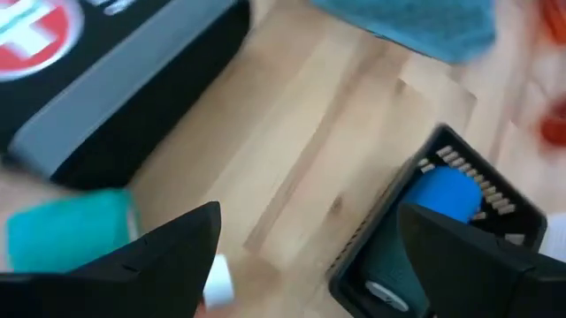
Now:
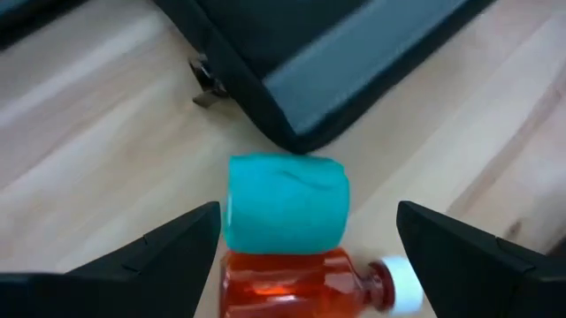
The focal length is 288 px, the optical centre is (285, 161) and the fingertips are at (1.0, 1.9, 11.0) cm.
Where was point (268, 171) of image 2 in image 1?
[44, 218]
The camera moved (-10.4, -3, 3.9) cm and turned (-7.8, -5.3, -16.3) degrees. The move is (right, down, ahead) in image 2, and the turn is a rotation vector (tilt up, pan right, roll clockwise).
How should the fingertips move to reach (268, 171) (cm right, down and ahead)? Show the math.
Same point in image 1: (44, 218)
Lens distortion: small
With the camera's turn undone = (44, 218) rotated by (7.8, 5.3, 16.3) degrees = (86, 115)
Disparity in x = 86 - 268 = -182 px
Pixels from centre = 86 - 285 = -199 px
Depth = (focal length · move right - pixels from centre · move ahead) / disparity = (288 · (-10.4) - (-199) · 3.9) / (-182) = (-2995.2 - (-776.1)) / (-182) = -2219.1 / (-182) = 12.2 cm
Right of the camera = (x - centre x) · depth / focal length = (268 - 285) · 12.2 / 288 = -0.7 cm
Down from the camera = (y - centre y) · depth / focal length = (171 - 161) · 12.2 / 288 = 0.4 cm
Offset = (right, down, depth) - fingertips = (-0.7, 0.4, 12.2) - (1.0, 1.9, 11.0) = (-1.7, -1.5, 1.2) cm
Would closing now pinch that exact spot? no
